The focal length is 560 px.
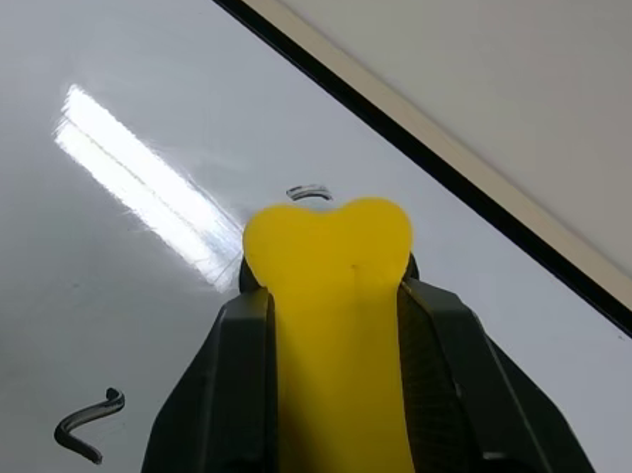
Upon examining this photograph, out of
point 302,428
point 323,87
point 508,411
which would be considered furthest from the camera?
point 323,87

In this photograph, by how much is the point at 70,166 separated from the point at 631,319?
125 mm

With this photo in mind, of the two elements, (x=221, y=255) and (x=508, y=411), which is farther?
(x=221, y=255)

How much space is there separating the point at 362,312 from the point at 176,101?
0.064 m

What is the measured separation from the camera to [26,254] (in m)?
0.115

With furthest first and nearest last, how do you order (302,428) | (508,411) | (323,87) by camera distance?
(323,87) → (302,428) → (508,411)

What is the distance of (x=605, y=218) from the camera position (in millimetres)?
133

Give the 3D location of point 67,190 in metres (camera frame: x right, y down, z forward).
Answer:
(-0.054, -0.010, 0.119)

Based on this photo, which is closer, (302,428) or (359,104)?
(302,428)

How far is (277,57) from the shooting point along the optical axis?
129 millimetres

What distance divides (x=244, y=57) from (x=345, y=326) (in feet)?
0.222

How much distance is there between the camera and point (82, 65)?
0.124 metres

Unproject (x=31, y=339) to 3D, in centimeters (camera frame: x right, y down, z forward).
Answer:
(-5.8, 2.1, 11.0)

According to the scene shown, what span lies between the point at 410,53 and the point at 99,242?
86mm

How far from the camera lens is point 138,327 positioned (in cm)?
11.4

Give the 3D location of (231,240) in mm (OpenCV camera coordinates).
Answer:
(-18, 1, 121)

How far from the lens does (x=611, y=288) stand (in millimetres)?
126

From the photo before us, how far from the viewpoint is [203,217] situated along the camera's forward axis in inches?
4.78

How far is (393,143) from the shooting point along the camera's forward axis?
0.129 metres

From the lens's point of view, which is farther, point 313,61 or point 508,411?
point 313,61

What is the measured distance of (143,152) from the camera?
0.402 ft
